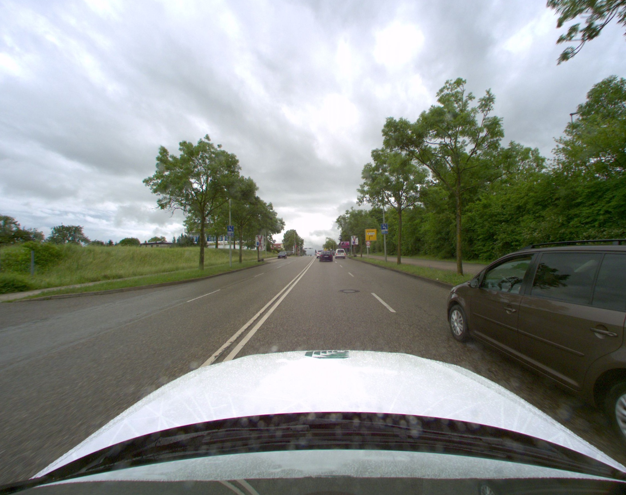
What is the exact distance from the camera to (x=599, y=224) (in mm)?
12019

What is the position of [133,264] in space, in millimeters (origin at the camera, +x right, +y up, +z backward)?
(-15091, -1443, -23216)

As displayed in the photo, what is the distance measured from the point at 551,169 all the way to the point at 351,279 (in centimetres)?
1333

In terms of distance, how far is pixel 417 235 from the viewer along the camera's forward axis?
38188 millimetres

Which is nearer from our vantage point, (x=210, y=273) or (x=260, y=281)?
(x=260, y=281)

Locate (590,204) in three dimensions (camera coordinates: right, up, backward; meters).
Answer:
(13.75, 2.08, -12.74)

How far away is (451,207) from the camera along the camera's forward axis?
27.5 meters

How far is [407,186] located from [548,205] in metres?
8.34

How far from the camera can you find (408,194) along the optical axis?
19.6 metres

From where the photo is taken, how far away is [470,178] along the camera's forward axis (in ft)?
43.7

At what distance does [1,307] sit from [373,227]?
117 feet

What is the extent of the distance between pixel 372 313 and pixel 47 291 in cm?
1438

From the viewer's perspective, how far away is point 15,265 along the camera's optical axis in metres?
18.8

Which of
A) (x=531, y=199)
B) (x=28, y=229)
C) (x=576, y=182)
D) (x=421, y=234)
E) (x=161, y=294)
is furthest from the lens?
(x=28, y=229)

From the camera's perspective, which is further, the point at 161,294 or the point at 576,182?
the point at 576,182

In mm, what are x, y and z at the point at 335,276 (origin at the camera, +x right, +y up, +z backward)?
(1323, -1653, -15561)

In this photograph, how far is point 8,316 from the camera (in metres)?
7.86

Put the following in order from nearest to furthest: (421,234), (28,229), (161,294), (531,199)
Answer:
(161,294) < (531,199) < (421,234) < (28,229)

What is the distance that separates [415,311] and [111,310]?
8.71 m

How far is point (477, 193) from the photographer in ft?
86.4

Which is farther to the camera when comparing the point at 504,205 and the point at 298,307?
the point at 504,205

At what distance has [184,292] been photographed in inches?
457

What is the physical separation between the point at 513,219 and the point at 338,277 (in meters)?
14.0
